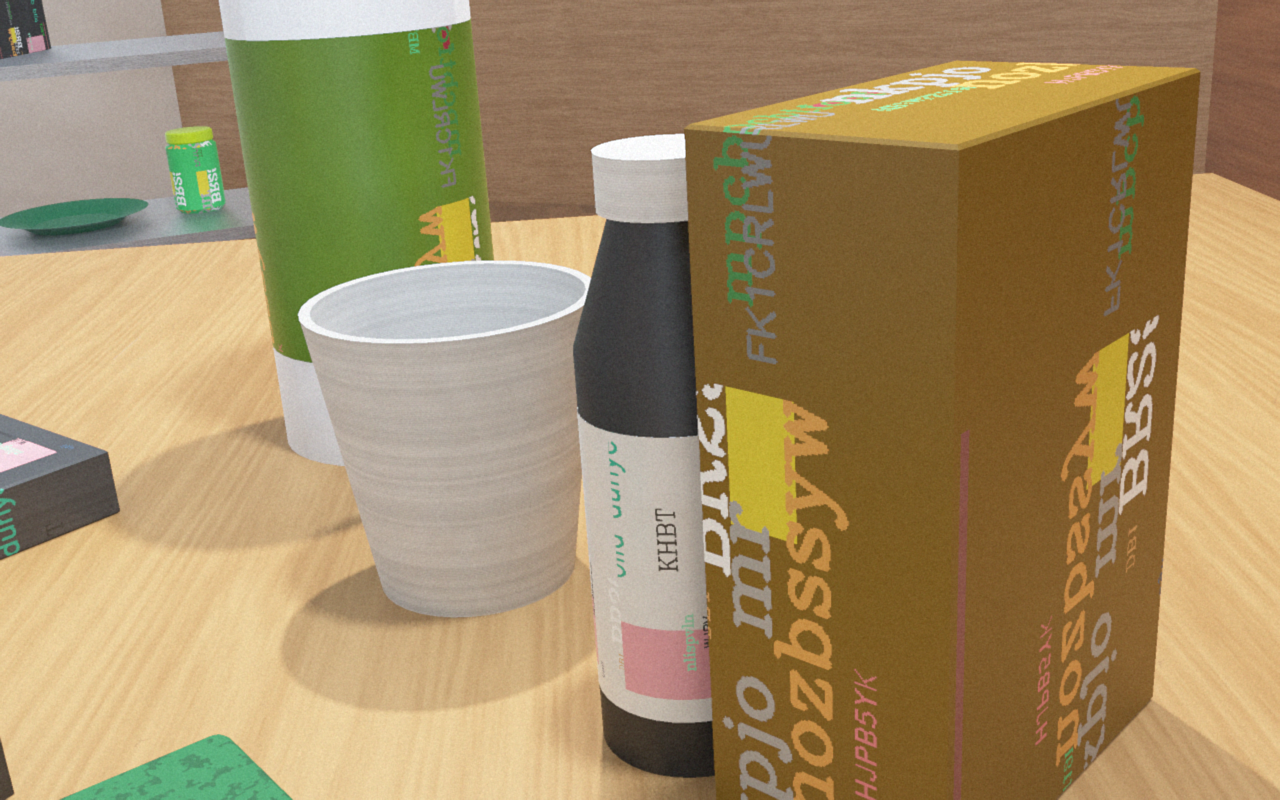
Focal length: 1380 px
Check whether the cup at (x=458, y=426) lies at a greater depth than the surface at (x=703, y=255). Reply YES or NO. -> YES
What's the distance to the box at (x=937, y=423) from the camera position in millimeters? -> 239 mm
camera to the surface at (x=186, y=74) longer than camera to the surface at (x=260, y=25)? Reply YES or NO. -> YES
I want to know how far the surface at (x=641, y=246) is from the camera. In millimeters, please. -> 288 mm
